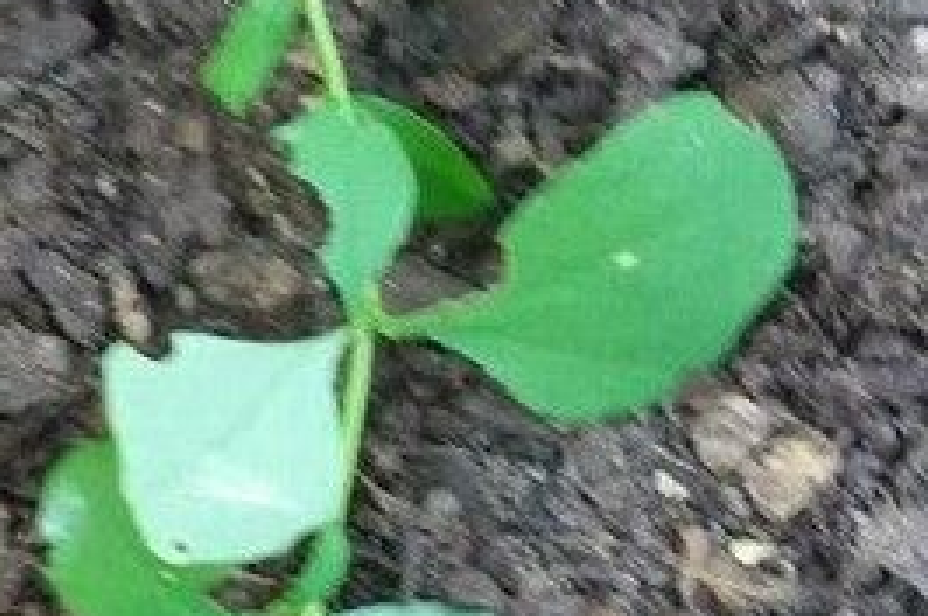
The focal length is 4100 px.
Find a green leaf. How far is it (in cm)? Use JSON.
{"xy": [632, 264], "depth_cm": 46.6}
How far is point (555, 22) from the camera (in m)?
0.495
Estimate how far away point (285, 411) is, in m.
0.463
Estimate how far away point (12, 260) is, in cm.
50.0
